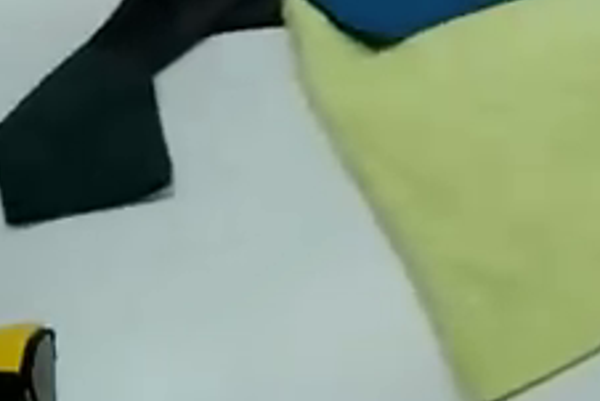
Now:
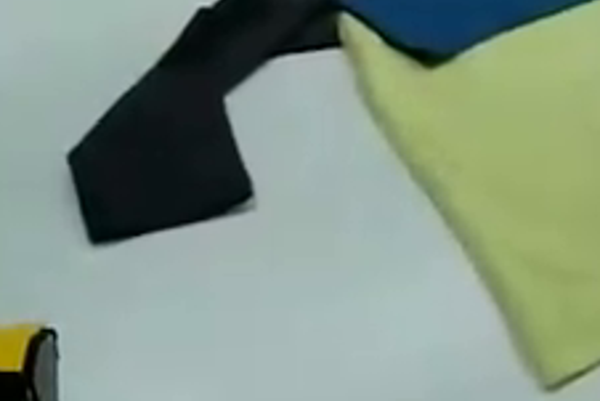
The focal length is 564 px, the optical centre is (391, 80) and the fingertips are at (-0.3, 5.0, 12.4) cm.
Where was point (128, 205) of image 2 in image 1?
[47, 187]
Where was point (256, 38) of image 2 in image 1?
[193, 15]
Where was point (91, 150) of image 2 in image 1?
[13, 128]
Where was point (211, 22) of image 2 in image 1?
out of view
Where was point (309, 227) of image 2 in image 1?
[233, 218]
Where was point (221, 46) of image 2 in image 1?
[156, 23]
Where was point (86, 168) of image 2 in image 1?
[6, 147]
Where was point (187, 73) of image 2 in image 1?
[118, 50]
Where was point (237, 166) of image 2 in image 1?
[160, 151]
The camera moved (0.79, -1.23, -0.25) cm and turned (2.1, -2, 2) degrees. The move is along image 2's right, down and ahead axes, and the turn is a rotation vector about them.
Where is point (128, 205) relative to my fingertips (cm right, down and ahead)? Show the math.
Match in image 1: (47, 187)
Lens distortion: too large to triangulate
Depth: about 25.0 cm
Right of the camera: about -12.9 cm
Down from the camera: about 6.2 cm
Offset = (right, down, depth) - fingertips = (-12.9, 6.2, 25.0) - (-0.3, 5.0, 12.4) = (-12.6, 1.2, 12.6) cm
Would closing now pinch that exact spot? no
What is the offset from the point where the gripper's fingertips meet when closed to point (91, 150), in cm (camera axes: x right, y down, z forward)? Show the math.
Match in image 1: (13, 128)
Lens distortion: too large to triangulate
Depth: about 26.9 cm
Right of the camera: about -16.0 cm
Down from the camera: about 3.7 cm
Offset = (right, down, depth) - fingertips = (-16.0, 3.7, 26.9) - (-0.3, 5.0, 12.4) = (-15.7, -1.3, 14.5) cm
Would closing now pinch that exact spot? no
